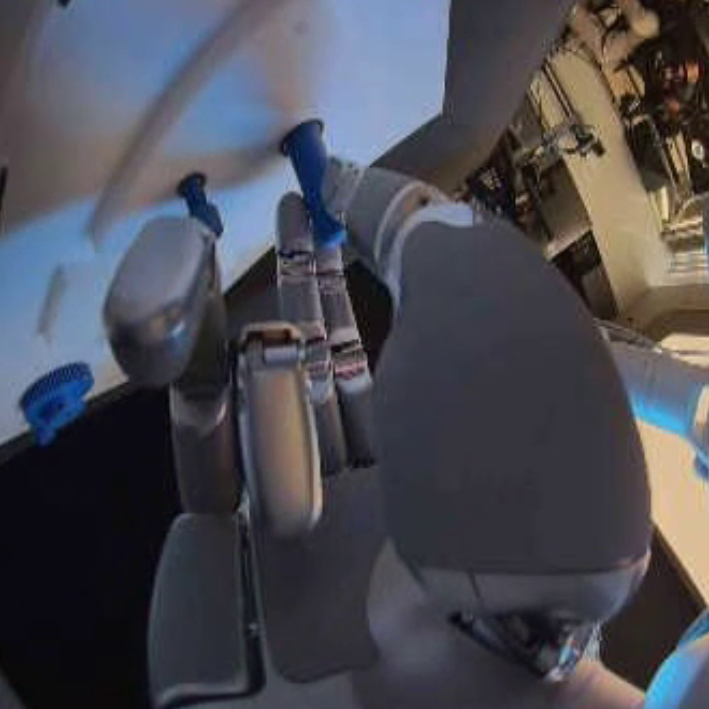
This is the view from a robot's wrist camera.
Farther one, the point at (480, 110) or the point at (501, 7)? point at (480, 110)
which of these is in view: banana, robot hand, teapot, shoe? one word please hand
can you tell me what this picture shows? a close-up of a grey robotic hand with jointed fingers near some blue pieces and a pale, shiny surface, with a cluttered area in the background.
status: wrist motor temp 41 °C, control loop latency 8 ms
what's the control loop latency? 8 ms
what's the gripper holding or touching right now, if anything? a blue peg-like piece, it seems
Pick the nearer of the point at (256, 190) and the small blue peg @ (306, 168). small blue peg @ (306, 168)
